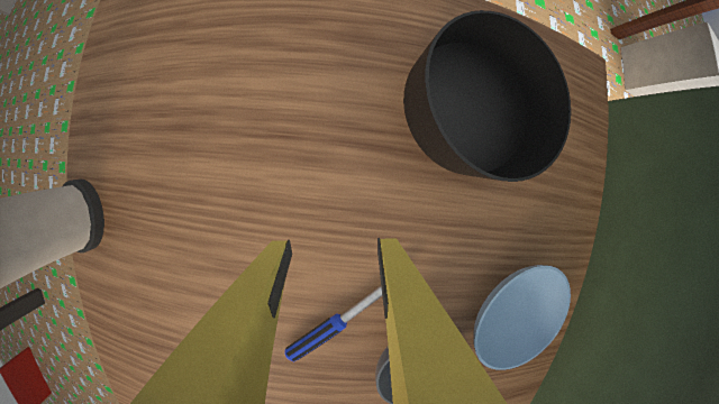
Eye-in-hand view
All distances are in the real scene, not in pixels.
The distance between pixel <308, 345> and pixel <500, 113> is 30.0 cm.
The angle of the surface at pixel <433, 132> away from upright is 0°.
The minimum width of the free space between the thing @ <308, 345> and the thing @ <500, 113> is 9.6 cm.
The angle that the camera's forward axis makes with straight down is 9°.
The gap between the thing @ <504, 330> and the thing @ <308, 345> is 8.3 cm.
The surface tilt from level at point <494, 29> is 89°.
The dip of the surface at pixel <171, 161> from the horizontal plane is 0°.
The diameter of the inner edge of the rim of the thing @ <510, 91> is 13.3 cm.
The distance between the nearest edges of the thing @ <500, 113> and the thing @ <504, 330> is 9.9 cm.
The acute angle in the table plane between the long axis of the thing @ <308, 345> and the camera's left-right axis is 39°.
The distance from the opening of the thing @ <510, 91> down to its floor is 6.5 cm.
